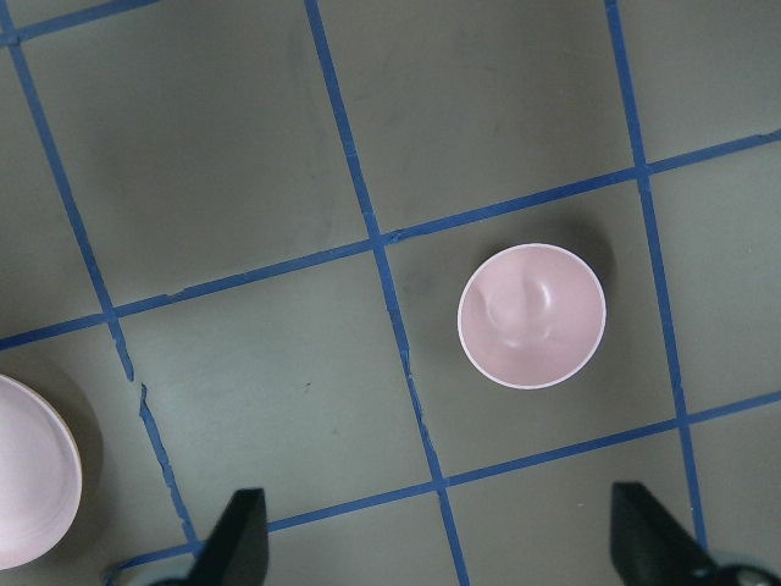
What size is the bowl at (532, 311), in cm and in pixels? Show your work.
True span ≈ 11.9 cm
Edge pixels: (458, 316), (605, 316)
Apparent span = 605 − 458 = 147 px
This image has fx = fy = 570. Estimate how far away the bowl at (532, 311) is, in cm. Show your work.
Distance = focal length × true span / apparent span = 570 × 11.9 / 147 = 46.1 cm
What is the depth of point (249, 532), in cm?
13.0
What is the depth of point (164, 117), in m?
0.471
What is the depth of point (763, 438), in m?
0.542
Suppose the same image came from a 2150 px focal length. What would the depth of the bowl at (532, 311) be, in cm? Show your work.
Distance = focal length × true span / apparent span = 2150 × 11.9 / 147 = 174.0 cm
